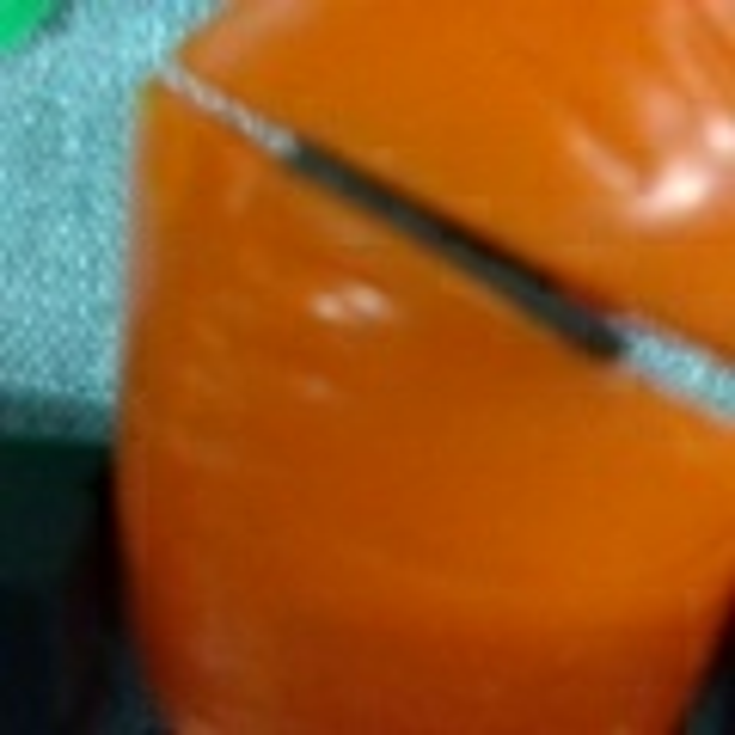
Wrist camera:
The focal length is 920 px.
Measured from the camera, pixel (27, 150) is 12.9 centimeters away.
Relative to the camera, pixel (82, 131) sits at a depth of 12.9 centimeters.
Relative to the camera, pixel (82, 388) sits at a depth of 13.9 centimeters.
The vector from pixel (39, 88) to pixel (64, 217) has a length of 1.7 centimeters.
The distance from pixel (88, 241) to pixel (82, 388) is 2.2 centimeters.
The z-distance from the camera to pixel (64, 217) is 13.2 centimeters.
